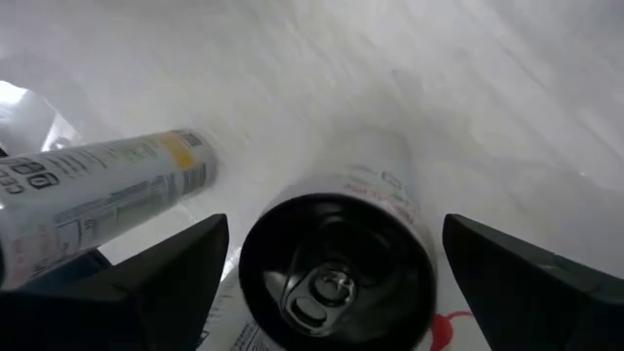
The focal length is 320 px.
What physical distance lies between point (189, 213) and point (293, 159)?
119 millimetres

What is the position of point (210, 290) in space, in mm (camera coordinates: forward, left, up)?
(89, 29, -32)

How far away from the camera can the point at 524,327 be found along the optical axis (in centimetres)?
7.7

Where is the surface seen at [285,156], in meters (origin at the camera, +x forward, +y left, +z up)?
(0.259, 0.021, 0.015)

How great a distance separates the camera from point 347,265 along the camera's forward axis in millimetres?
100

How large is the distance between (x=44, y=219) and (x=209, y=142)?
0.146 metres

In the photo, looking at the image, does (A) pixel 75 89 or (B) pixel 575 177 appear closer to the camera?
(B) pixel 575 177

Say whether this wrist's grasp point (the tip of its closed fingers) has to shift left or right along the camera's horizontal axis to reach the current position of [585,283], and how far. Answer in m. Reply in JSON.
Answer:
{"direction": "right", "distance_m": 0.045}

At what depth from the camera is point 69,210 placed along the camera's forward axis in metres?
0.147

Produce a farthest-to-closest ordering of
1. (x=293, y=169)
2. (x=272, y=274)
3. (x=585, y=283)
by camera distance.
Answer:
(x=293, y=169)
(x=272, y=274)
(x=585, y=283)

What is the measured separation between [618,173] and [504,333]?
19.7 centimetres

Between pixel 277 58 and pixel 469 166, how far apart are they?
162mm

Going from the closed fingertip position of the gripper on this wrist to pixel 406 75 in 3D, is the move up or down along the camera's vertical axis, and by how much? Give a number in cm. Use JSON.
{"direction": "up", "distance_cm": 8.8}

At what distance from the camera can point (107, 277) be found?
61 mm

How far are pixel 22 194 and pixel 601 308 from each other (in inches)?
7.51

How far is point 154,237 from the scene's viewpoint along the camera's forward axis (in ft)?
1.040

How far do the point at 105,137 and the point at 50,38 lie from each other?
9.8cm

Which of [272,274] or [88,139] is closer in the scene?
[272,274]

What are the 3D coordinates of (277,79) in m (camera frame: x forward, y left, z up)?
(0.244, 0.026, 0.074)

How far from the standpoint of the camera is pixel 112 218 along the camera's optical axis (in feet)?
0.565

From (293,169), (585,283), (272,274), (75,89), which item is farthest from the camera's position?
(75,89)

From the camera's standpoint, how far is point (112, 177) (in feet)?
0.561

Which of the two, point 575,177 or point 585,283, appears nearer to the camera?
point 585,283

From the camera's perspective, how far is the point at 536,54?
0.650ft

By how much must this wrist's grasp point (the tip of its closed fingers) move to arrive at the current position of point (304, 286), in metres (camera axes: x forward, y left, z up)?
(-0.008, 0.013, -0.017)

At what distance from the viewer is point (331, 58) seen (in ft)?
0.755

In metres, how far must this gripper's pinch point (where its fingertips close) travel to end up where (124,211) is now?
0.137
